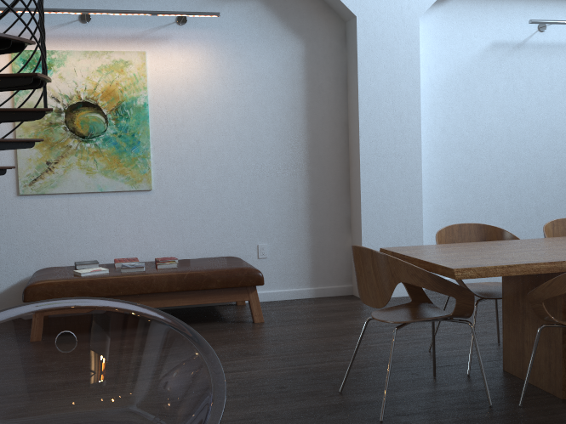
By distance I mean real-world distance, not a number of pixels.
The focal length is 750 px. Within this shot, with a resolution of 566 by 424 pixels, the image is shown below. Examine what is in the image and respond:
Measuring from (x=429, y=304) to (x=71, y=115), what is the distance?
370cm

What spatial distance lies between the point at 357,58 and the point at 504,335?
3.18 metres

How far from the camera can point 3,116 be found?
5000 millimetres

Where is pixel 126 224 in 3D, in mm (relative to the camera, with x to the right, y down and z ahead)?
(-1361, 111, 6614)

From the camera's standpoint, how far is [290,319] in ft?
19.9

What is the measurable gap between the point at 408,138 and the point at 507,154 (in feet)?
4.05

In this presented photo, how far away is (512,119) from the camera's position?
742cm

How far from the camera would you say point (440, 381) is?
14.0ft

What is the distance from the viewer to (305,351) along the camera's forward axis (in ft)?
16.5

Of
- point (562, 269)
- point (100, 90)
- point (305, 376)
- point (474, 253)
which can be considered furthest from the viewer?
point (100, 90)

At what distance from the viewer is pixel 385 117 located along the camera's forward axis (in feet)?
22.3

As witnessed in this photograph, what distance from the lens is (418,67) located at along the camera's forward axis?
6.84m

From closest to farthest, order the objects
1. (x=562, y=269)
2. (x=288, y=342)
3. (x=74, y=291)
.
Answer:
(x=562, y=269) < (x=288, y=342) < (x=74, y=291)

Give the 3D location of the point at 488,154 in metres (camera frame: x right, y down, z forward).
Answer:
(2.02, -0.57, 7.38)

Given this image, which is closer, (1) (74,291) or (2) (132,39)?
(1) (74,291)

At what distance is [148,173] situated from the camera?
662cm

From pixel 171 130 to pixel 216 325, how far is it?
1.80 m

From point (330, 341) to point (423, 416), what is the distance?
5.48 ft

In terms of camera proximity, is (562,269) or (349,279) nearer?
(562,269)

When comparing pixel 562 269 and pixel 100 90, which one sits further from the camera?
pixel 100 90

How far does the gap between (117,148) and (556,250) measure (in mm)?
3919

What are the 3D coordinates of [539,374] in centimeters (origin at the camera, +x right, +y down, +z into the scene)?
(139, 88, 405)

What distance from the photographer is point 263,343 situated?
17.4 ft
